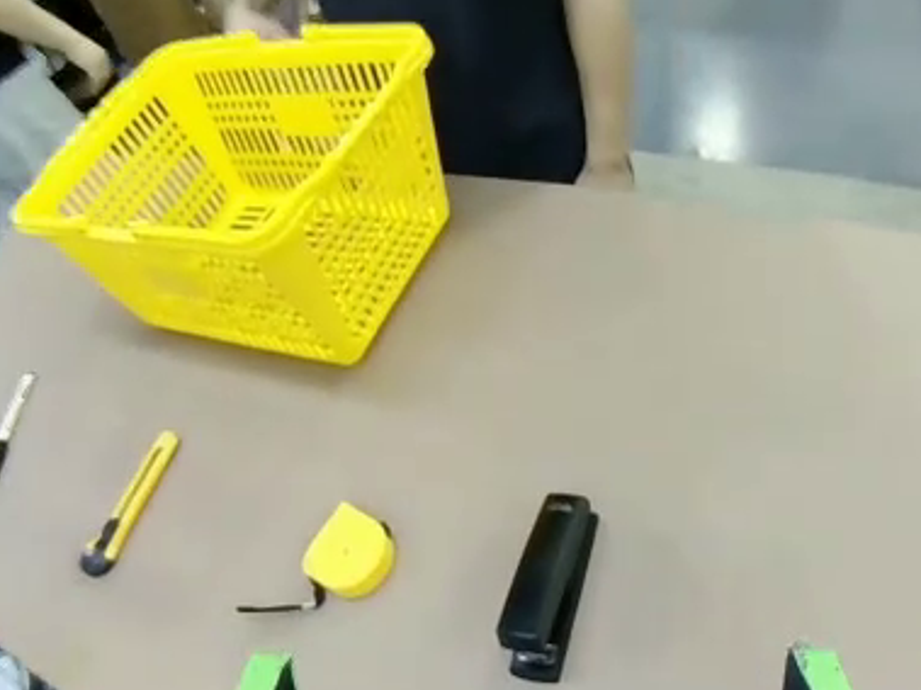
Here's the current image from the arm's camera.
If only a small patch of counter is free, is the basket at pixel 249,195 the better one to put there rather than the black stapler? no
If the basket at pixel 249,195 were used as a stand-in for the size of the black stapler, would that underestimate or overestimate the size of the black stapler? overestimate
From which side should air be blown at the basket at pixel 249,195 to move it away from the photo's middle, right or left? right
